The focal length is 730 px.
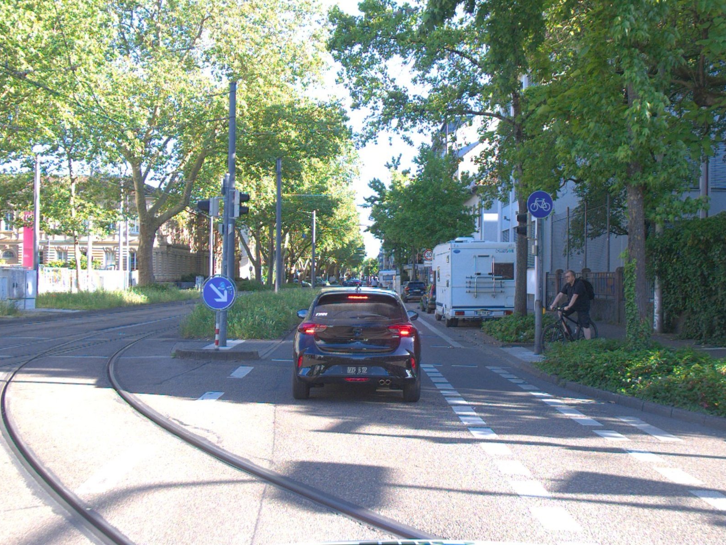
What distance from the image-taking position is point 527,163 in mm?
20766

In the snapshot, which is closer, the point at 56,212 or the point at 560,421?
the point at 560,421

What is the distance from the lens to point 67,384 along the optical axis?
10.9 metres

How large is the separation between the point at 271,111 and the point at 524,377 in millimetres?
31065

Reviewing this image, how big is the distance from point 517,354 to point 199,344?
24.6ft

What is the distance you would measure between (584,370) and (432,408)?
10.5 ft

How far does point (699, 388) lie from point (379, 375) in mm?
4080

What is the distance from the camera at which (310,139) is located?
45.4 meters

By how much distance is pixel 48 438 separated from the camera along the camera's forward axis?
725cm

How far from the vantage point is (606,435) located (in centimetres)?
778

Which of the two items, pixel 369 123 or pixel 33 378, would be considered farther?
pixel 369 123

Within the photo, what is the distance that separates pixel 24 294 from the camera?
2896 cm

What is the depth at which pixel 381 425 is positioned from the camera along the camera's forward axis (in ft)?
26.6

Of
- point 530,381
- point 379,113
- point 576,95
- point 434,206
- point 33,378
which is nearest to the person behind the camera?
point 33,378

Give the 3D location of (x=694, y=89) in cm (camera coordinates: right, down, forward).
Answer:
(619, -326, 1355)

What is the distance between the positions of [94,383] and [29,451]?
439cm

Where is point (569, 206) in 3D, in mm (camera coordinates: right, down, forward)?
(9921, -3013, 34945)

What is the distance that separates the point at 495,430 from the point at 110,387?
5.69 meters

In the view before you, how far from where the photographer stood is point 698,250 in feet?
56.0

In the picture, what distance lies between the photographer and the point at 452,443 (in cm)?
730

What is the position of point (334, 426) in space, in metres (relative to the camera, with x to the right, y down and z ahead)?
(-0.31, 1.59, 7.98)

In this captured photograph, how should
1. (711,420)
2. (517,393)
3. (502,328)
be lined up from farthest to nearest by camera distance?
(502,328) → (517,393) → (711,420)

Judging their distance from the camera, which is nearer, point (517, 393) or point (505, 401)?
point (505, 401)
